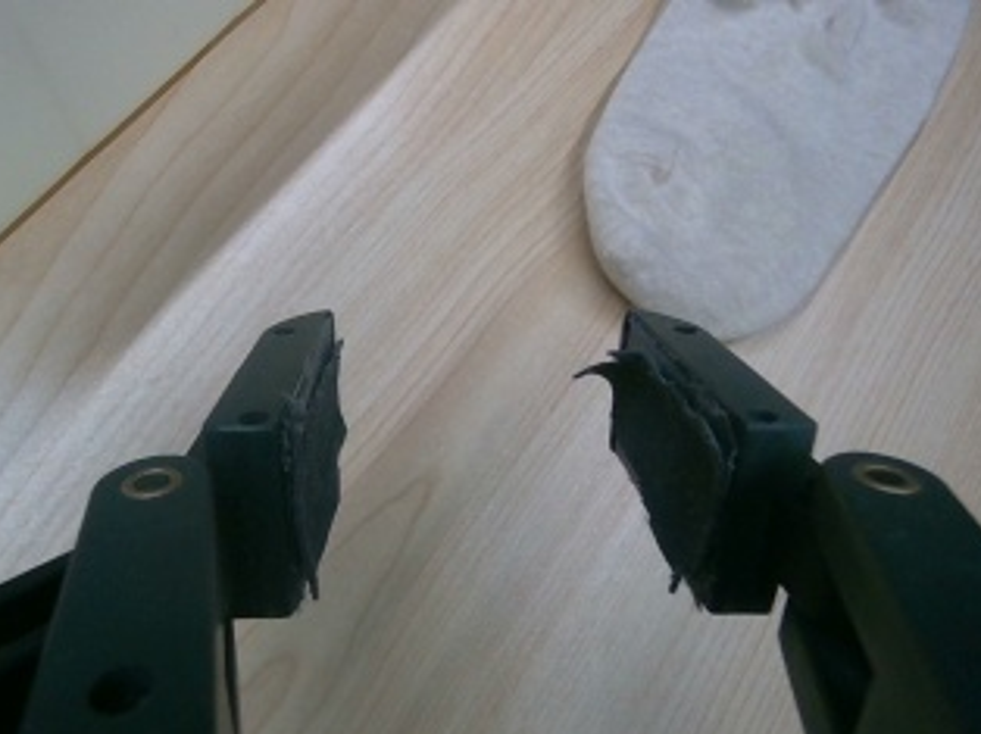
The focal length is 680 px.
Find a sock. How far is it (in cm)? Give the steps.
Location: (773, 98)
Edges: (637, 50), (873, 197)
Span in the image = √((873 − 637)² + (197 − 50)²) = 278 px
Real span ≈ 8.2 cm
Distance = focal length × real span ÷ span in the image = 680 × 8.2 ÷ 278 = 20.1 cm
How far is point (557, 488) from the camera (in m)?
0.162
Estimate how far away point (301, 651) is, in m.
0.145
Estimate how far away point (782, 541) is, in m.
0.081
